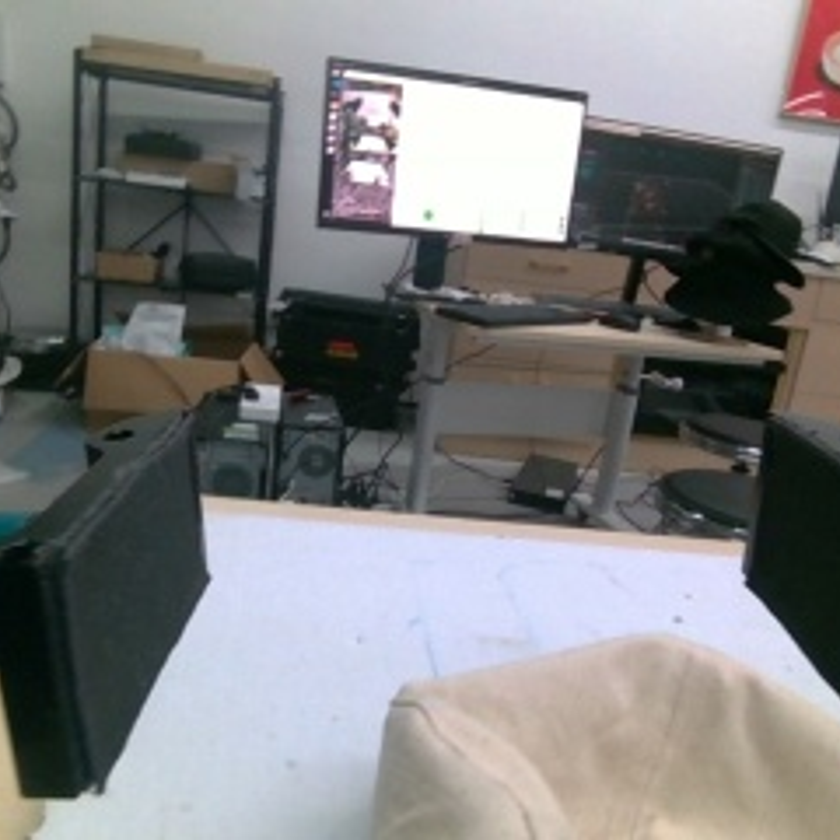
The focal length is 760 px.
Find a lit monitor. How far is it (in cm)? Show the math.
Pixel: (453, 148)
Opposite edges: (322, 142), (576, 170)
Size in pixels = √((576 - 322)² + (170 - 142)²) = 256 px
True size ≈ 64.2 cm
Depth = focal length · true size / size in pixels = 760 · 64.2 / 256 = 190.6 cm
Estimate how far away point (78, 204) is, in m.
2.87
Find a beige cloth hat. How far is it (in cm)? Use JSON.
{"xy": [638, 743], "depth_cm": 25.4}
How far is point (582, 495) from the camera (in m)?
2.44
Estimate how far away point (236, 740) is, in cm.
28.6
